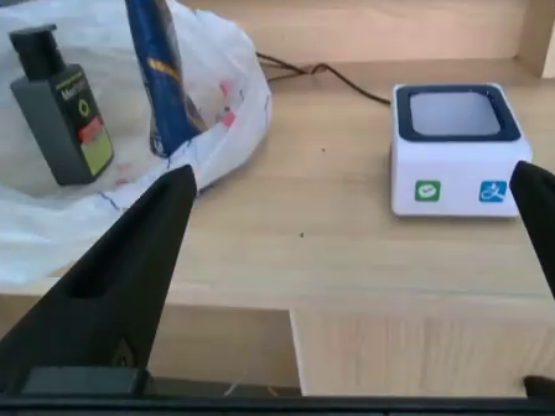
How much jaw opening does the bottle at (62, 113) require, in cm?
about 6.1 cm

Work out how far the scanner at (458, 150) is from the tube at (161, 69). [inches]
about 9.2 in

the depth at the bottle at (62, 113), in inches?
about 13.8 in

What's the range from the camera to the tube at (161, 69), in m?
about 0.312 m

